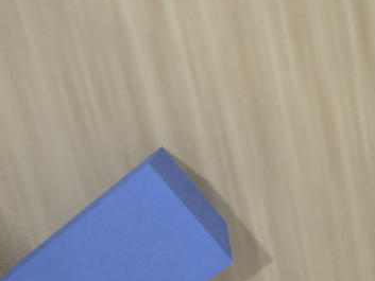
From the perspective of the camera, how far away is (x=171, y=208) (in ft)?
0.39

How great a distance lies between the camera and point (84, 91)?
0.15 m

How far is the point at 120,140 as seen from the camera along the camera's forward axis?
0.494 ft

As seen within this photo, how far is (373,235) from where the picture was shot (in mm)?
151

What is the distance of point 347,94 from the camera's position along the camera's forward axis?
145 mm

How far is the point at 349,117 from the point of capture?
14.6cm

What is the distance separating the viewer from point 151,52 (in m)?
0.15

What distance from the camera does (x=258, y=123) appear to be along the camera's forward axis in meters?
0.15

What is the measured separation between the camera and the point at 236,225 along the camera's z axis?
0.15 metres
